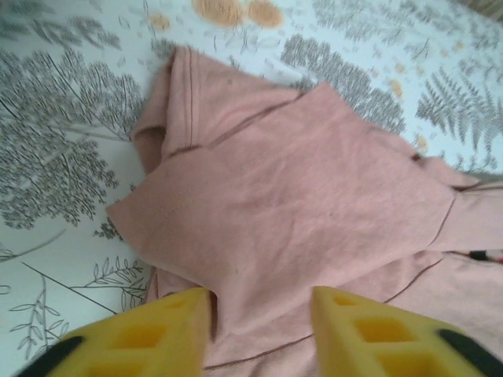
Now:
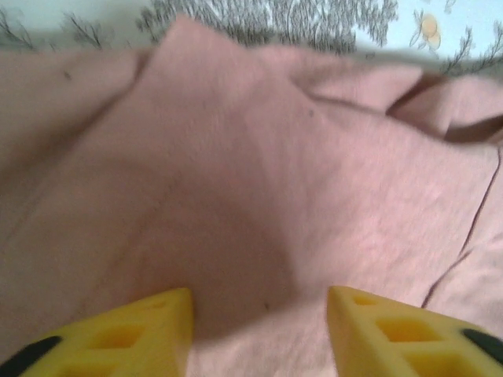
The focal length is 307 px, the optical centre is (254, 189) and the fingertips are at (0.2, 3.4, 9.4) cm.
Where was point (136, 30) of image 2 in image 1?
[290, 87]
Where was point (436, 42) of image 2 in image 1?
[425, 149]
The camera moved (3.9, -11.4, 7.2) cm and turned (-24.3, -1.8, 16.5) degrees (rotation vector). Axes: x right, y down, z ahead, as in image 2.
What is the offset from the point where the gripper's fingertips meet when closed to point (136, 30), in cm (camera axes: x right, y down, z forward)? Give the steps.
Same point in image 1: (290, 87)
Lens distortion: small
With the camera's turn undone = (290, 87) rotated by (24.3, 1.8, -16.5) degrees = (250, -103)
Parallax in y = -103 - 30 = -133 px
Pixels from centre = -103 - 189 = -292 px
Depth = (focal length * move down - pixels from centre * move ahead) / parallax = (307 * (-11.4) - (-292) * 7.2) / (-133) = (-3499.8 - (-2102.4)) / (-133) = -1397.4 / (-133) = 10.5 cm
Right of the camera = (x - centre x) * depth / focal length = (136 - 254) * 10.5 / 307 = -4.0 cm
Down from the camera = (y - centre y) * depth / focal length = (30 - 189) * 10.5 / 307 = -5.4 cm
Offset = (right, down, depth) - fingertips = (-4.0, -5.4, 10.5) - (0.2, 3.4, 9.4) = (-4.2, -8.8, 1.1) cm
Between the fingers? no
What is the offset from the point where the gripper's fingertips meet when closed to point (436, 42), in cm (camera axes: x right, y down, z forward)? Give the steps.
Same point in image 1: (425, 149)
Lens distortion: small
With the camera's turn undone = (425, 149) rotated by (24.3, 1.8, -16.5) degrees = (431, -67)
Parallax in y = -67 - 42 = -109 px
Pixels from centre = -67 - 189 = -256 px
Depth = (focal length * move down - pixels from centre * move ahead) / parallax = (307 * (-11.4) - (-256) * 7.2) / (-109) = (-3499.8 - (-1843.2)) / (-109) = -1656.6 / (-109) = 15.2 cm
Right of the camera ≈ 9.2 cm
Down from the camera ≈ -7.3 cm
Offset = (right, down, depth) - fingertips = (9.2, -7.3, 15.2) - (0.2, 3.4, 9.4) = (9.0, -10.7, 5.8) cm
Between the fingers? no
